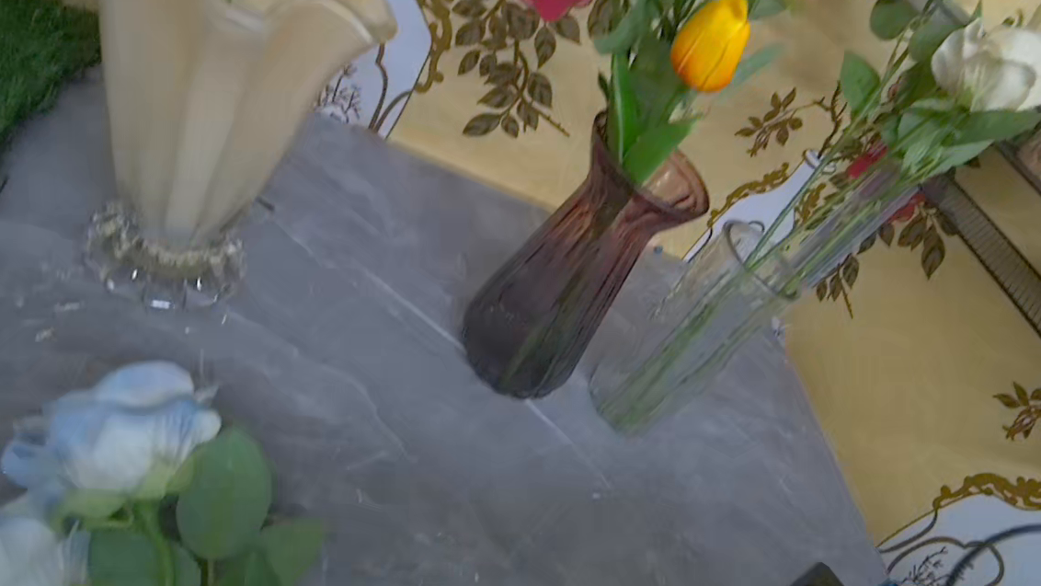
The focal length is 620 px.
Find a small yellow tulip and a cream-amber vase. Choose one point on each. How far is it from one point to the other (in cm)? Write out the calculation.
Small yellow tulip: pixel (712, 37), depth ≈ 30.2 cm
Cream-amber vase: pixel (215, 72), depth ≈ 28.2 cm
Difference in the image plane ≈ 23.3 cm
Depth difference = 30.2 - 28.2 = 2.0 cm
Distance = √(difference in the image plane² + depth difference²) = √(23.3² + 2.0²) = 23.4 cm
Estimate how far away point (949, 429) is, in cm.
72.3
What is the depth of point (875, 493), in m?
0.774
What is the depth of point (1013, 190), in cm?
71.5
